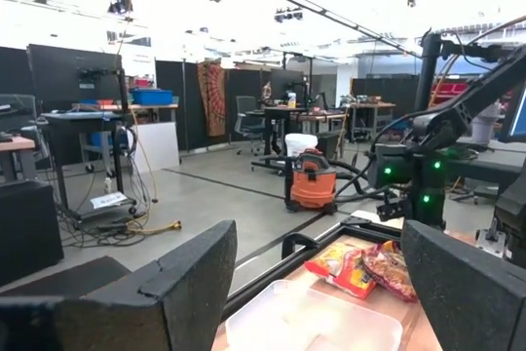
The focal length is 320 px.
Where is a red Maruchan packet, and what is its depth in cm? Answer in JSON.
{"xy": [335, 266], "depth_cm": 56.2}
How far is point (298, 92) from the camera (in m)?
5.096
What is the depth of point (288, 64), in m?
5.718
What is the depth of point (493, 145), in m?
1.209
